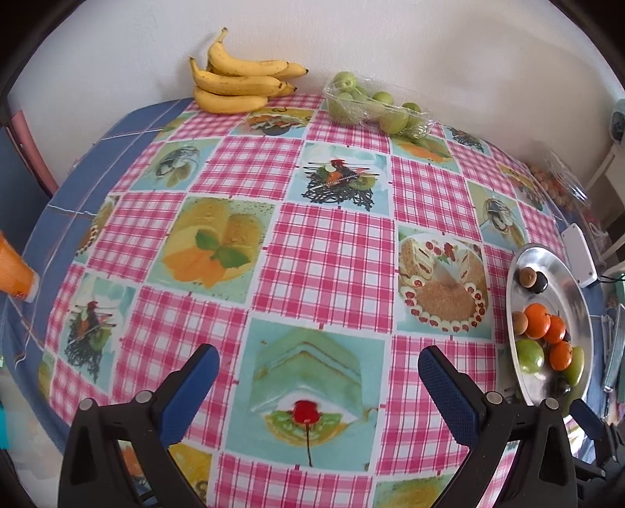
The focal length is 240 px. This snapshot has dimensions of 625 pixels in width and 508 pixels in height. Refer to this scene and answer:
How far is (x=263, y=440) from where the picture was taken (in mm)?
150

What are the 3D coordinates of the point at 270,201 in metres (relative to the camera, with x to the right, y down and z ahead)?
(-0.051, -0.081, 0.253)

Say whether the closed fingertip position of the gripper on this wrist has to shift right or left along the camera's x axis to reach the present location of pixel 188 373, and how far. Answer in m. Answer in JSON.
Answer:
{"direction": "left", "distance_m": 0.050}

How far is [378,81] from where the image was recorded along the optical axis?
0.33 m

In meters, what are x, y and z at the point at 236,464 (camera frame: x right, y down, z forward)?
(-0.063, 0.149, 0.138)

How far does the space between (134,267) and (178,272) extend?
0.06m

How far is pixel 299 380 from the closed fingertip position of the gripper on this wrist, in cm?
6.6

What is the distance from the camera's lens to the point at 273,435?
0.15 metres

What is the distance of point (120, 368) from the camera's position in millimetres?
159

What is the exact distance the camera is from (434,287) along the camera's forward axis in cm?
21.9

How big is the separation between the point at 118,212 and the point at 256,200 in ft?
0.69

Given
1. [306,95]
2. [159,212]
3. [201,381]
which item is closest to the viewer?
[201,381]

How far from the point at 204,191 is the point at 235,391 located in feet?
0.74

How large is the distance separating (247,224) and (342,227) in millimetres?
99

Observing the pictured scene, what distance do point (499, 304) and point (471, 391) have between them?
21.1 centimetres

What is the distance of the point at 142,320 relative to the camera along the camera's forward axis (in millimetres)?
184

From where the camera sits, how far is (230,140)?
0.30m

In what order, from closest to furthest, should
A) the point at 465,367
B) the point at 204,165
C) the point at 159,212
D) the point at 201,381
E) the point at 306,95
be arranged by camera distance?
the point at 201,381 → the point at 465,367 → the point at 159,212 → the point at 204,165 → the point at 306,95

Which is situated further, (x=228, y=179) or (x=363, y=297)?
(x=228, y=179)

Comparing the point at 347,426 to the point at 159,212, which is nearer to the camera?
the point at 347,426

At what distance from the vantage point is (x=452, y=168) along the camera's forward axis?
0.31 m

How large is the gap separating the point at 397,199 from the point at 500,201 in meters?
0.20

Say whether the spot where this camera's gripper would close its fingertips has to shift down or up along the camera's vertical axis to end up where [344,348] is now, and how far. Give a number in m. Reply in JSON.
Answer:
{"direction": "down", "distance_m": 0.025}

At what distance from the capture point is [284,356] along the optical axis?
18.3cm

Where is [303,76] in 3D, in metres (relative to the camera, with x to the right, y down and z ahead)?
(-0.027, -0.402, 0.361)

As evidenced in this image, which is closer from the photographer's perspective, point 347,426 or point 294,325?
point 347,426

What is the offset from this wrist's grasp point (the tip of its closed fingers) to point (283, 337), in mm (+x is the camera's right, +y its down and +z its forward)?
(-27, 16, 59)
